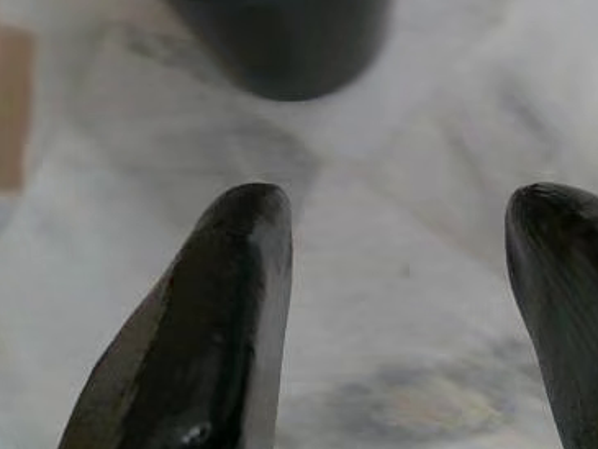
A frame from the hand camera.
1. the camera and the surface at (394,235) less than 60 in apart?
yes
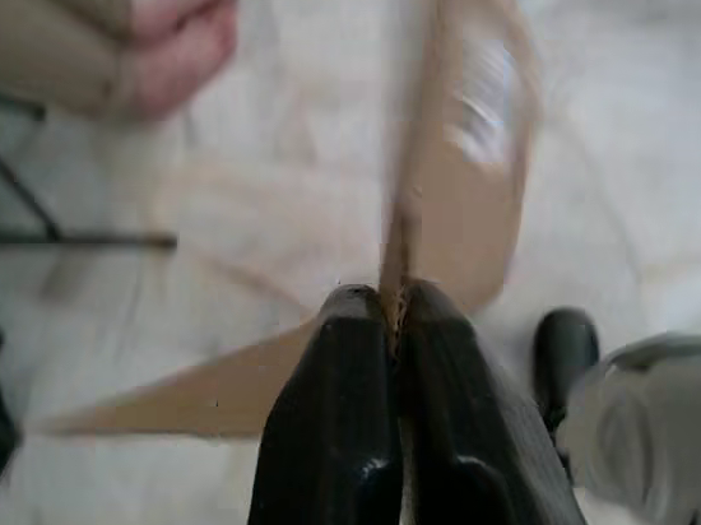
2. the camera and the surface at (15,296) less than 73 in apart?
yes
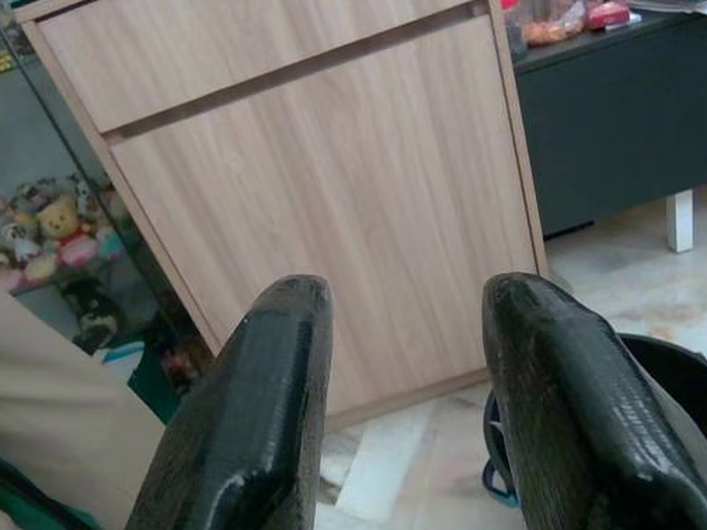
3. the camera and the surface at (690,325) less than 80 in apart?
yes
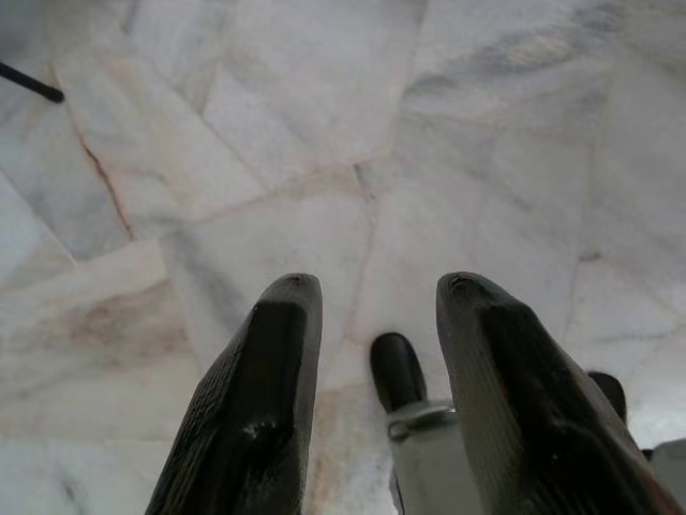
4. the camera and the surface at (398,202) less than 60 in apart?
yes
